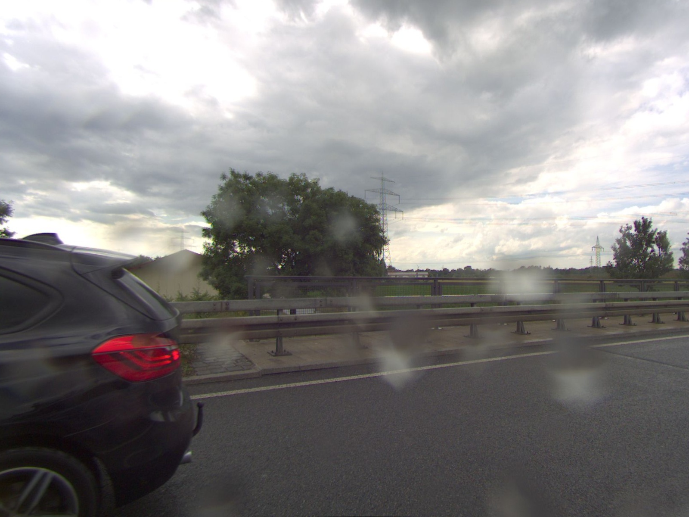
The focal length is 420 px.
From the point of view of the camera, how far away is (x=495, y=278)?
392 inches

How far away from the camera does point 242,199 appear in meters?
26.4

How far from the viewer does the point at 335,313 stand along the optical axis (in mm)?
6678

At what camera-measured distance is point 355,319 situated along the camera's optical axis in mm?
6858

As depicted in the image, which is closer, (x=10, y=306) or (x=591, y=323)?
(x=10, y=306)

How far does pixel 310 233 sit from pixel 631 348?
19805 millimetres

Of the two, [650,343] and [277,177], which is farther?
[277,177]

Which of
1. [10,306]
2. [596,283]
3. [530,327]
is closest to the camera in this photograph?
[10,306]

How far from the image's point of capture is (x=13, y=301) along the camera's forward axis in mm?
2268

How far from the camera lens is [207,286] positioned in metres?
2.44

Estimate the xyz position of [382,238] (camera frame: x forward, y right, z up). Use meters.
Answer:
(28.04, 2.51, 1.29)

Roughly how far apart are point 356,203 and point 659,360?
23995 mm

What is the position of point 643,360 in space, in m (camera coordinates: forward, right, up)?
(6.68, 4.90, -1.60)

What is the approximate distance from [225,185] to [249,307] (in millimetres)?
26883

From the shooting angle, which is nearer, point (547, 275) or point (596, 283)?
point (547, 275)

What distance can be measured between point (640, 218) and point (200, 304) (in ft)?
177

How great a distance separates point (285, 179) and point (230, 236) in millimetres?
6159

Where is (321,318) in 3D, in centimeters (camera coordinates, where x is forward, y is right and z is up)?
(666, -35, -90)

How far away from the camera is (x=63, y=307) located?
2.03 meters

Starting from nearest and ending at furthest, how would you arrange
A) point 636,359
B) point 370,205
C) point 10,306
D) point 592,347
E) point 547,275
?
point 10,306 < point 636,359 < point 592,347 < point 547,275 < point 370,205

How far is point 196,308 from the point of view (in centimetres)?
236

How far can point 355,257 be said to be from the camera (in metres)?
26.9

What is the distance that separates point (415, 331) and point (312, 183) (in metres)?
21.9
